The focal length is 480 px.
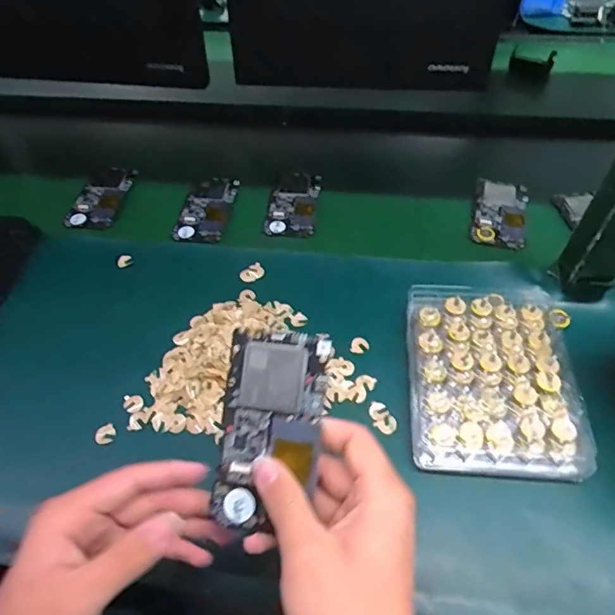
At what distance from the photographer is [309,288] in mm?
540

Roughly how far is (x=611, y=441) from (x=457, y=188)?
0.487 m

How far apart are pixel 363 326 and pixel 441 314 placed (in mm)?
79

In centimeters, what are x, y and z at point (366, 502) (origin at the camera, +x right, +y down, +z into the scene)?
(3.2, 10.5, 26.0)

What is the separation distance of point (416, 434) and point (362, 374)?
80 millimetres

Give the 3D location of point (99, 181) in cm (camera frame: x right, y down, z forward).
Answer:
(-27.9, -17.0, 65.1)

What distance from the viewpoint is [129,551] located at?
0.269 m

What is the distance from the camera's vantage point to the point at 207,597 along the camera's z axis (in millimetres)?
658

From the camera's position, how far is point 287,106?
2.421ft

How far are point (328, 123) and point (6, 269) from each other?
48.7 cm

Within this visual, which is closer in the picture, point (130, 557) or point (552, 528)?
point (130, 557)

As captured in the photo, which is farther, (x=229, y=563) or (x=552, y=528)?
(x=229, y=563)

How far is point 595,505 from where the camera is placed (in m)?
0.420

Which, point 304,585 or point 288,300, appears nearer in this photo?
point 304,585

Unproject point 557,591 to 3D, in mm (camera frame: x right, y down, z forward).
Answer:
(186, 212, 361)

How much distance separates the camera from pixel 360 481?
0.894 feet

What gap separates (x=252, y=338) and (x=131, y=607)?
51.8 centimetres

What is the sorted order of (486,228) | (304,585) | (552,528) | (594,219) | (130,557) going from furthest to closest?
(486,228)
(594,219)
(552,528)
(130,557)
(304,585)

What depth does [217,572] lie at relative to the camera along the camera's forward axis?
0.665 metres

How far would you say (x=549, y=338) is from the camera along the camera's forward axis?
0.466 metres

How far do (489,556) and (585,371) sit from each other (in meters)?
0.221

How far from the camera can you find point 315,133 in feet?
2.499

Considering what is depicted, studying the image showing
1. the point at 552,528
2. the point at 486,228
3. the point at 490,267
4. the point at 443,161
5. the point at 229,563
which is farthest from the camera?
the point at 443,161
